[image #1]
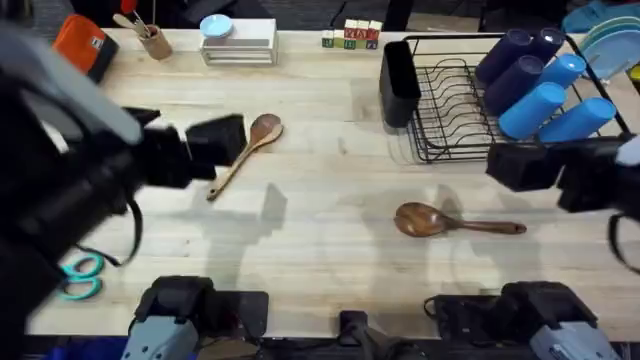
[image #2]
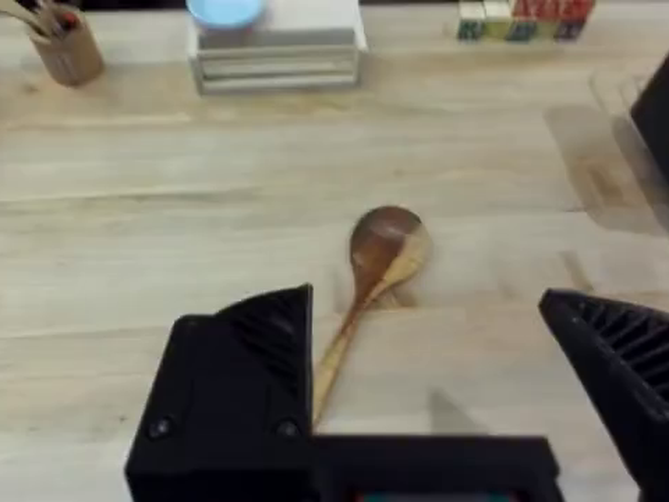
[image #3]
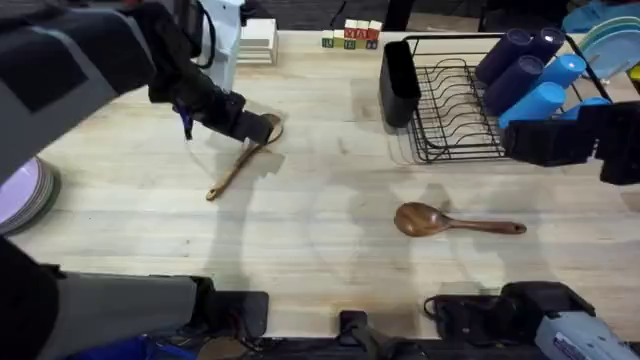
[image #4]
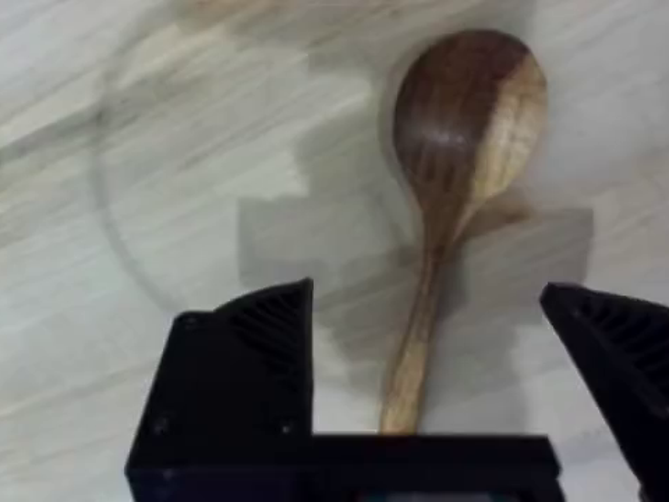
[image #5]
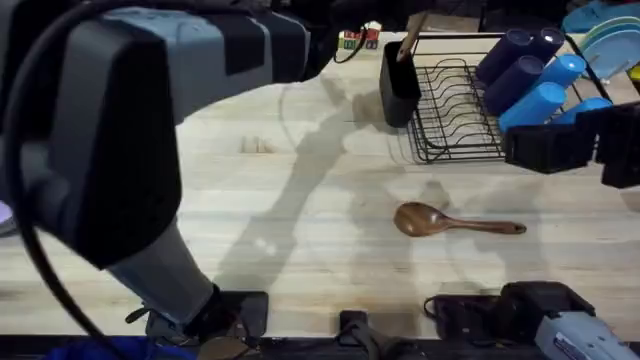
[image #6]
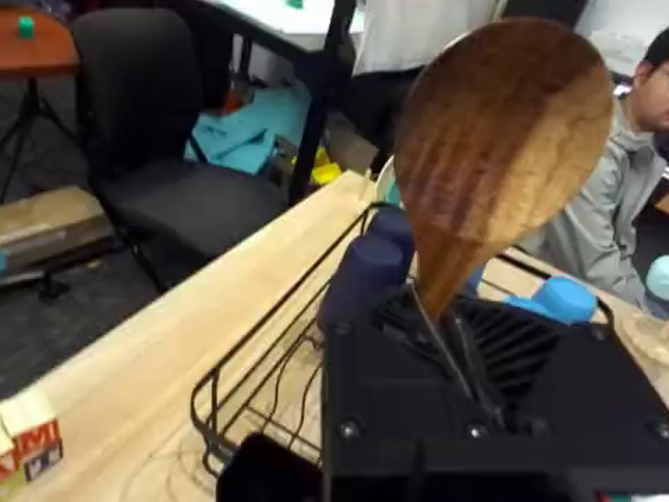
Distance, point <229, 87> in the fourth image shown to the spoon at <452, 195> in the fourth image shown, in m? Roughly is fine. 0.12 meters
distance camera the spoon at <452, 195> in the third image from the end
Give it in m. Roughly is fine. 0.26 meters
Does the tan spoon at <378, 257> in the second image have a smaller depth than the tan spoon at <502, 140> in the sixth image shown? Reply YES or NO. NO
